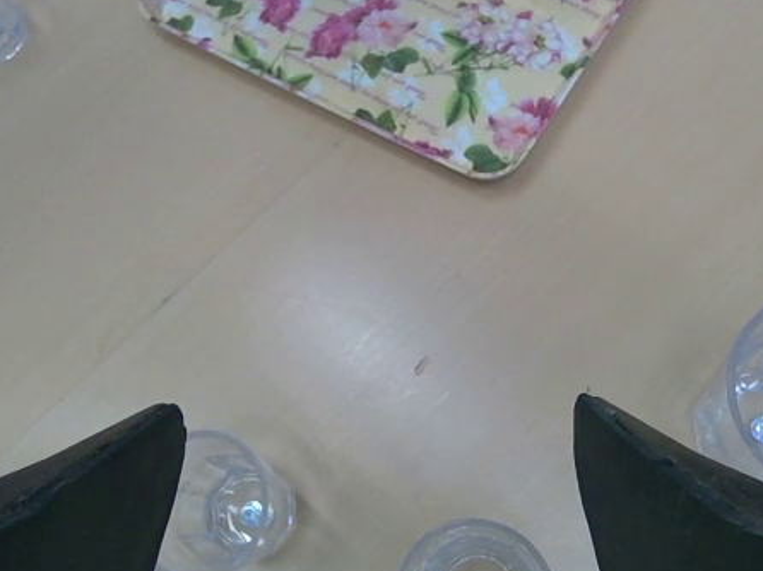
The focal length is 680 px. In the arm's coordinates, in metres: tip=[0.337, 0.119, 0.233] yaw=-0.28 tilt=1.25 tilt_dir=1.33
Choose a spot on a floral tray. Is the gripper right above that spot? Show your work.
Floral tray: pixel (390, 23)
Spot straight below the gripper: (444, 516)
Offset right in the picture ≈ -0.024 m
Offset up in the picture ≈ 0.306 m
Picture right, in the arm's axes = (cos(yaw), sin(yaw)) = (cos(-0.28), sin(-0.28)) = (0.961, -0.276)
Picture up, in the arm's axes = (-sin(yaw), cos(yaw)) = (0.276, 0.961)
Move = offset right · picture right + offset up · picture up = -0.024 · (0.961, -0.276) + 0.306 · (0.276, 0.961) = (0.061, 0.301) m
Goal = tip + move = (0.337, 0.119) + (0.061, 0.301) = (0.398, 0.420) m
Length of the move = √(0.061² + 0.301²) = 0.307 m
Lined up (within 0.02 m)? 0.307 ≥ 0.02, so no
